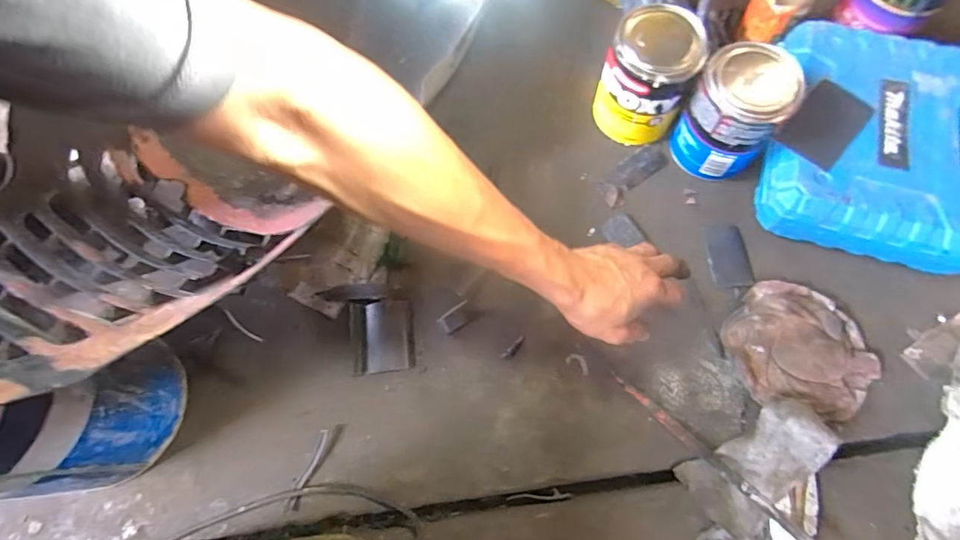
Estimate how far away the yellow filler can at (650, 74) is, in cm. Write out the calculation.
Endpoints: (676, 5), (617, 143)
Real size ≈ 18.2 cm
Size in pixels = √((676 − 617)² + (143 − 5)²) = 150 px
Focal length ≈ 490 px
Distance from the camera = focal length × real size ÷ size in pixels = 490 × 18.2 ÷ 150 = 59.5 cm
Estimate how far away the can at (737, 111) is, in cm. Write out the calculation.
Endpoints: (781, 46), (687, 174)
Real size ≈ 18.6 cm
Size in pixels = √((781 − 687)² + (174 − 46)²) = 159 px
Distance from the camera = focal length × real size ÷ size in pixels = 490 × 18.6 ÷ 159 = 57.3 cm
